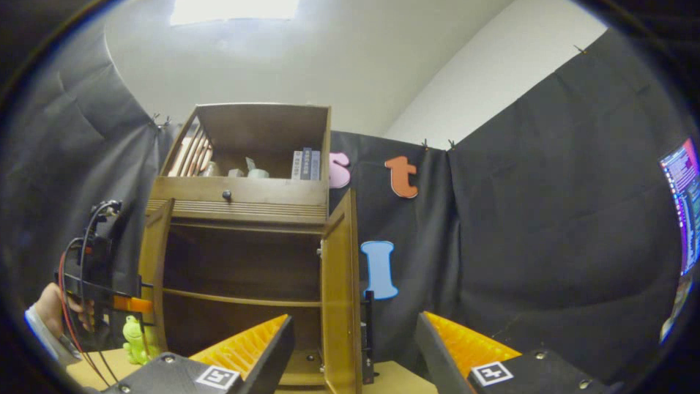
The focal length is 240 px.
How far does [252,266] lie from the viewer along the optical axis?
2.543 feet

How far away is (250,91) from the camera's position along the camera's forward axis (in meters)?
2.130

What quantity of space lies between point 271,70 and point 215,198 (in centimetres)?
204.1

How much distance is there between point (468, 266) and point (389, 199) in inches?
22.66

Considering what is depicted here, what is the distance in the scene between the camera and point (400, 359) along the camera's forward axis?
0.834m

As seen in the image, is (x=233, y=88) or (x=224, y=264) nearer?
(x=224, y=264)

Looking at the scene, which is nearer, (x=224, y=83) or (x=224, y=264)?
(x=224, y=264)

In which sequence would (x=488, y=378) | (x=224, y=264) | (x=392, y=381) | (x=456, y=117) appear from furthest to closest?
1. (x=456, y=117)
2. (x=224, y=264)
3. (x=392, y=381)
4. (x=488, y=378)

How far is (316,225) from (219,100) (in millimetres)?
2443

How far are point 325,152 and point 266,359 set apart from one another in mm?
776

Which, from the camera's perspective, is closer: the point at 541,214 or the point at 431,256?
the point at 541,214

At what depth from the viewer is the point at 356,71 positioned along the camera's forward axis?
2.098 m

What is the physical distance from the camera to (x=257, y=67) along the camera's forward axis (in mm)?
1858

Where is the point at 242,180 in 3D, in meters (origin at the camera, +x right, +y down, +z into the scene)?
(-0.298, -0.057, 0.607)

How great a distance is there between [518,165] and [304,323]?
3.916ft

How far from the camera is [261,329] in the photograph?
11.7cm

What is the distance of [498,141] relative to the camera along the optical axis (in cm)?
105.2

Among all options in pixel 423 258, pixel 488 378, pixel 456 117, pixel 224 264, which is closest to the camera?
pixel 488 378

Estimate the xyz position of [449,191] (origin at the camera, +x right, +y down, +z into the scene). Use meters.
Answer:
(0.589, -0.047, 1.315)

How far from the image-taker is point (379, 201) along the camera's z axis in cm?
121.0

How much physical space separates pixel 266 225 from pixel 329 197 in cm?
59.5

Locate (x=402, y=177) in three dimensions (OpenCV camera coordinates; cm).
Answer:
(29.9, -12.9, 132.1)

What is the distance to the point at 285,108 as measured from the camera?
90.0cm
